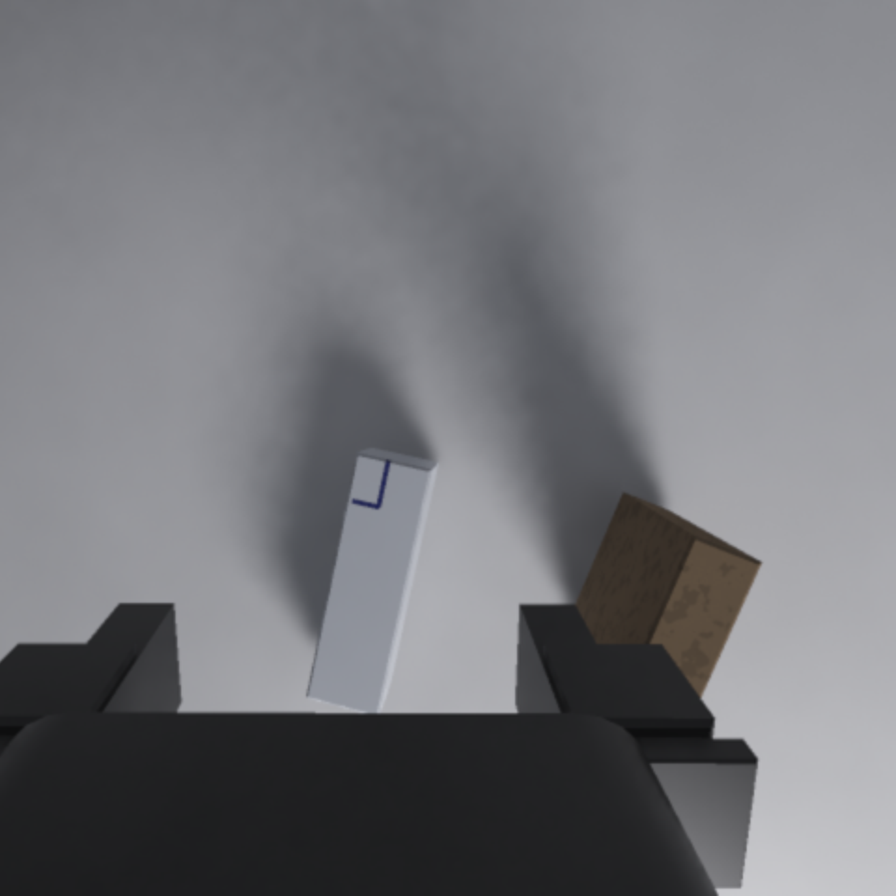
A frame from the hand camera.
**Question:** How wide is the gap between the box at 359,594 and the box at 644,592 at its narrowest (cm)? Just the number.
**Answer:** 5.3

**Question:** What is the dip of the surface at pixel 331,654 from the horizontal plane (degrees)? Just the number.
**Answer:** 0

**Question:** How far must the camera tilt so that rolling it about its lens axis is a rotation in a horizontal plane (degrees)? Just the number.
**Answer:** 4

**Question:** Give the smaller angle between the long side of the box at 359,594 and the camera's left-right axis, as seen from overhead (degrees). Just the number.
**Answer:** 78

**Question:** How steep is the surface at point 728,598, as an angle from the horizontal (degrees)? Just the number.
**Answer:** 0

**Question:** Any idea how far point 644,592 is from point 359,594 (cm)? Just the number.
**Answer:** 8.4

